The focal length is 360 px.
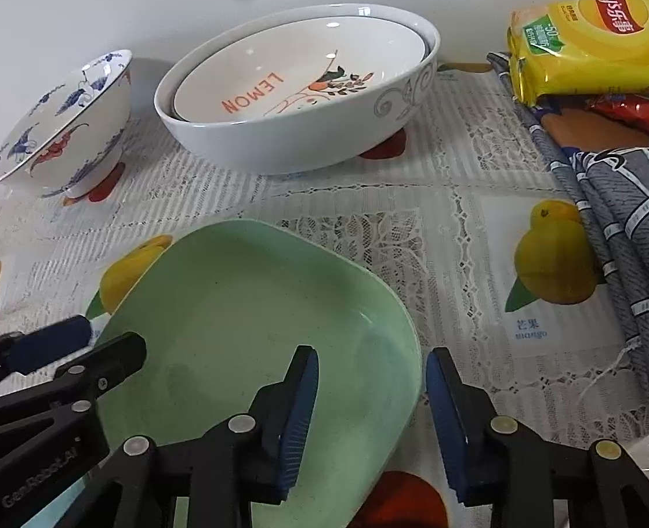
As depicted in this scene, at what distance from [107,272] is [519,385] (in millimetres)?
245

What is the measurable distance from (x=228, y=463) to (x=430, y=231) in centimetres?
15.4

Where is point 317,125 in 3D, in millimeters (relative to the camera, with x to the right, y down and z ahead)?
(-5, -67, 165)

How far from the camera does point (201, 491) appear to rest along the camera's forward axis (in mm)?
57

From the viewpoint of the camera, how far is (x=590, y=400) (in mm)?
121

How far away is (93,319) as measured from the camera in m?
0.192

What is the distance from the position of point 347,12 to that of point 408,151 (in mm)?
149

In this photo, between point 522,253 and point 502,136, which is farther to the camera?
point 502,136

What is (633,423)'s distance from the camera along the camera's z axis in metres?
0.107

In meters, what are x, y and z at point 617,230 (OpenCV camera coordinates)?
(0.144, -0.018, 0.133)

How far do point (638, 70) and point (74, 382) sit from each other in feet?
1.167

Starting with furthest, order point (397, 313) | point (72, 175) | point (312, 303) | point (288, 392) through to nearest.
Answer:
point (72, 175), point (312, 303), point (397, 313), point (288, 392)

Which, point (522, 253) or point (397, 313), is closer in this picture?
point (397, 313)

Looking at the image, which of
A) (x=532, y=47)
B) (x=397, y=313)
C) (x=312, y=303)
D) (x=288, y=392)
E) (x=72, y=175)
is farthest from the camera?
(x=72, y=175)

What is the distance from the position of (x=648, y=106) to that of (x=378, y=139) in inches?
8.97

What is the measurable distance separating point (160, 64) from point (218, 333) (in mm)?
315

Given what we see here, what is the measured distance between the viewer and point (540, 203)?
177mm

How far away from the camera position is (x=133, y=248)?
22.3 centimetres

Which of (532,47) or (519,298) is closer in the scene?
(519,298)

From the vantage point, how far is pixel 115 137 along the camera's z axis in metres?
0.262

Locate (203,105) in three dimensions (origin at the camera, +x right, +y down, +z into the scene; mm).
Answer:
(-95, -119, 244)

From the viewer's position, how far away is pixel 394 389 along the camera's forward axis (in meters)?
0.138

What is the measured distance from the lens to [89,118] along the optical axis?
0.702 feet
